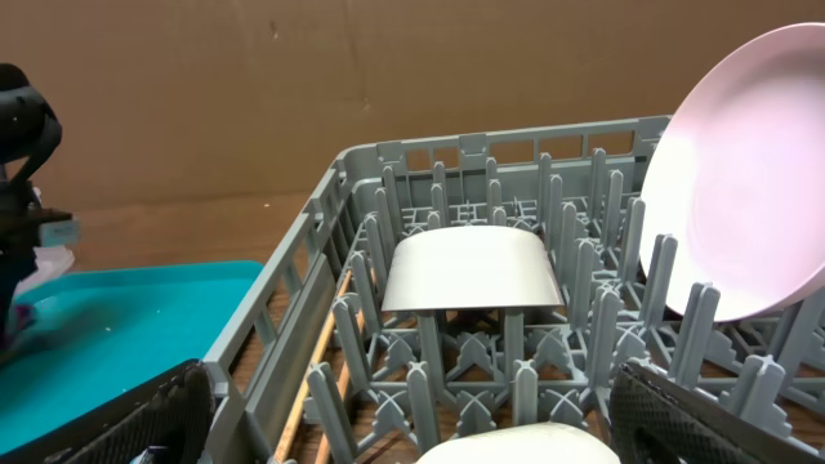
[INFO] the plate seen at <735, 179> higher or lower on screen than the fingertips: higher
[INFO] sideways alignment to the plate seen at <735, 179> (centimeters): 22.9 right
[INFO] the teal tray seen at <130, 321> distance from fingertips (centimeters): 43.3
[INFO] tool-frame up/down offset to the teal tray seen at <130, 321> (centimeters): 18.6 down
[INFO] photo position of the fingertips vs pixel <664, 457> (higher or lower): higher
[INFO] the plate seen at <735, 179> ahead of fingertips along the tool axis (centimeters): 21.1
